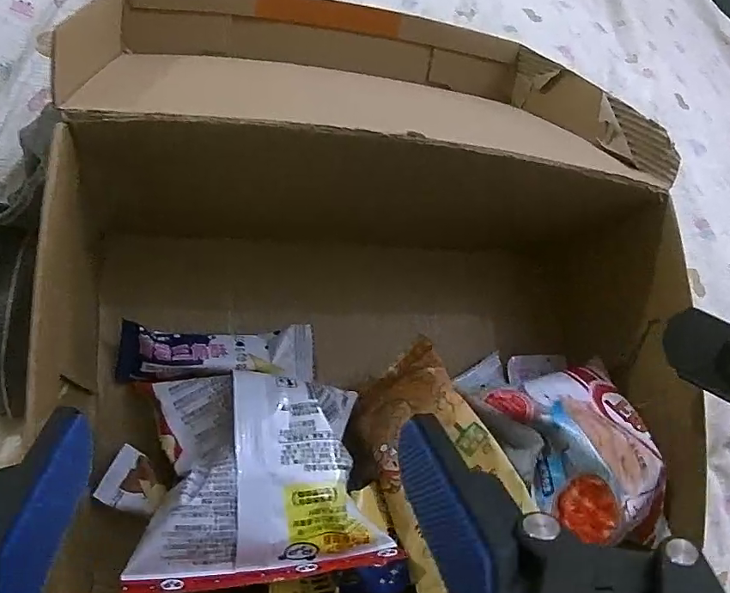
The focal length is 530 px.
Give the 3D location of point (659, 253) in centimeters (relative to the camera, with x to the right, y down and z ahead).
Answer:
(15.7, -2.0, 24.8)

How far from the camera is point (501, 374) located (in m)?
0.28

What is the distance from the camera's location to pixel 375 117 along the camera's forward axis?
0.20m

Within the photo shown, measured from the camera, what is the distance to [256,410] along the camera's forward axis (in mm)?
192

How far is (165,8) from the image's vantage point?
10.90 inches

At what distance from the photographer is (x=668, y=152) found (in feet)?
0.82

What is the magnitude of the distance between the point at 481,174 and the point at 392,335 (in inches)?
3.88

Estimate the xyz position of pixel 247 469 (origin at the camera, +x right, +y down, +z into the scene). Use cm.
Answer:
(-3.9, 6.1, 17.6)

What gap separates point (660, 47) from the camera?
640 mm

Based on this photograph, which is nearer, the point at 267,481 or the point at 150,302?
the point at 267,481

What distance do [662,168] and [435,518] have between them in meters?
0.24

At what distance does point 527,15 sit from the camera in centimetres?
53.9

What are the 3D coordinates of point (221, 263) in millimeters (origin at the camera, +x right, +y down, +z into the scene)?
(-70, -16, 253)

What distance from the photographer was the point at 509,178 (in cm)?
22.0

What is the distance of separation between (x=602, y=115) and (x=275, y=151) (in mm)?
218

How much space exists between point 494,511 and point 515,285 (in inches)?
9.50

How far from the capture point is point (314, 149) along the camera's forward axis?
0.608 feet

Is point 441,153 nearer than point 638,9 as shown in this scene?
Yes

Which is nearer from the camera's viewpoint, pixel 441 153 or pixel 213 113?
pixel 213 113

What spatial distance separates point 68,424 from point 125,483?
130 millimetres

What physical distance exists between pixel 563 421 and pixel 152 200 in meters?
0.20

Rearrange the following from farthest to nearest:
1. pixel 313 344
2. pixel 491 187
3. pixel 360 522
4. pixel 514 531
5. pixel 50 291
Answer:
pixel 313 344 > pixel 491 187 > pixel 360 522 > pixel 50 291 > pixel 514 531

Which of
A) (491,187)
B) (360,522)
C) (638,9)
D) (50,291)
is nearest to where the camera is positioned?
(50,291)
